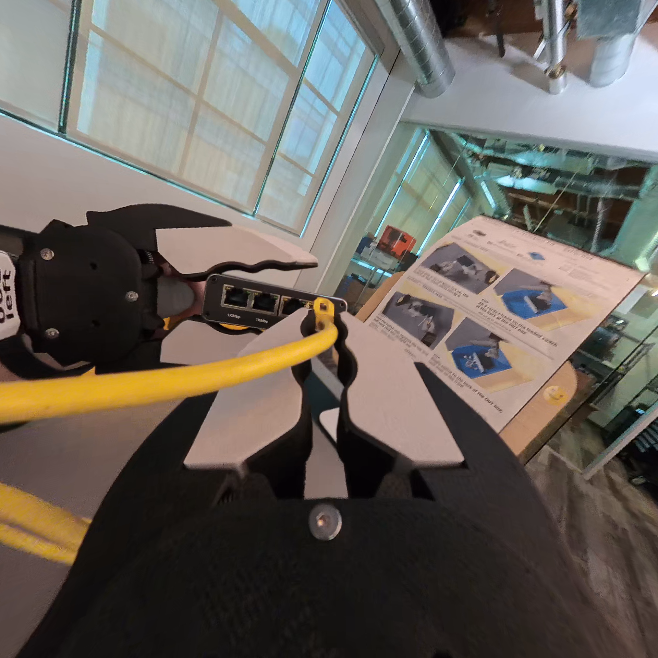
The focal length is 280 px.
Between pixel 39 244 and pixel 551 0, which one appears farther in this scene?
pixel 551 0

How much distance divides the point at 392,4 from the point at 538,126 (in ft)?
4.880

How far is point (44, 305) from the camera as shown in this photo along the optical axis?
14.2 cm

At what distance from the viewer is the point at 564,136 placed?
2.158 metres

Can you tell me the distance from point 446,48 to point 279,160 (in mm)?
2022

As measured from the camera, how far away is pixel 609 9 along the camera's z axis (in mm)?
1542

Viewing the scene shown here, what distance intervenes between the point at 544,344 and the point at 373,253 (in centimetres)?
353.8

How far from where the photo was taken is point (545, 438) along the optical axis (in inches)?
85.96

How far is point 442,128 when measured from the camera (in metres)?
2.858

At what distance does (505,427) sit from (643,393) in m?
7.098

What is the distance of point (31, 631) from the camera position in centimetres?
20.6

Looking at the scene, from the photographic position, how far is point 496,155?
10.851 ft

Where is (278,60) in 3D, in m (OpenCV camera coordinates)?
(-0.455, -2.403, 2.467)

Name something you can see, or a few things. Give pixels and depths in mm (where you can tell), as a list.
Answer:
- wooden board (554, 396): 372 mm
- yellow ethernet cord (199, 375)
- grey table (89, 463): 316 mm

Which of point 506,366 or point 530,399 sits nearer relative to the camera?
point 530,399

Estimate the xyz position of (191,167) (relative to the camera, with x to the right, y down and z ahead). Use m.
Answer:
(-1.241, -1.450, 2.483)

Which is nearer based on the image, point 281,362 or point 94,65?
point 281,362

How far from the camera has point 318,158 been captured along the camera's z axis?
320.8cm
